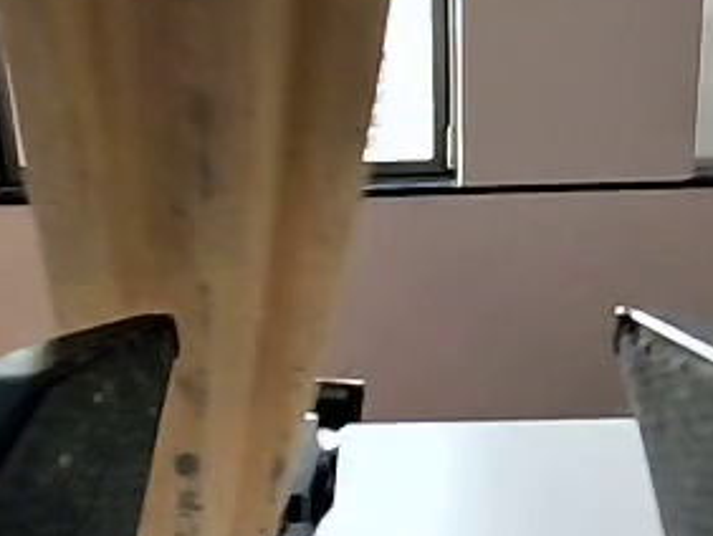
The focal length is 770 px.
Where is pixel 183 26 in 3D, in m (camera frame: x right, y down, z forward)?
(-0.023, -0.033, 0.109)

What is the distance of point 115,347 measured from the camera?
89 mm

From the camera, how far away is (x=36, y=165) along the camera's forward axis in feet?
0.395

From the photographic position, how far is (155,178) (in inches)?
4.71

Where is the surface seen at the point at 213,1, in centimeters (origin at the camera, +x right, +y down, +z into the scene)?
(-1.9, -3.6, 10.7)

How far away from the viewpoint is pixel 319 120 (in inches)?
4.57

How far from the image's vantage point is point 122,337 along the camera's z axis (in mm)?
93

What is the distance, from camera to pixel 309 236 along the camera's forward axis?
129mm

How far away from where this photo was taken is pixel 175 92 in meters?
0.113

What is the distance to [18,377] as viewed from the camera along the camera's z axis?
0.076m

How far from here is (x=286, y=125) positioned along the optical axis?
0.116 metres

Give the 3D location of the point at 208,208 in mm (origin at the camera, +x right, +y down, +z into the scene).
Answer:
(-23, -9, 121)
